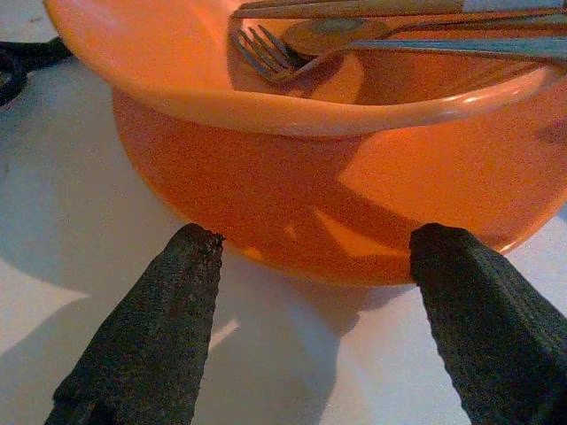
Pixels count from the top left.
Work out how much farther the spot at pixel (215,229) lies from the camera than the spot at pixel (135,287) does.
That's about 4.6 cm.
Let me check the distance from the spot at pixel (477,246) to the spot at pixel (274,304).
Somewhere around 6.6 cm.
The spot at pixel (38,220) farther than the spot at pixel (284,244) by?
My estimate is 2.8 cm.
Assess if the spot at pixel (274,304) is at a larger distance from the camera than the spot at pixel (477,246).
yes
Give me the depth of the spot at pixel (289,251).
That's 12.0 cm.
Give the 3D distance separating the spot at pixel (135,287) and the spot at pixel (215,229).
Best guess: 4.7 cm.
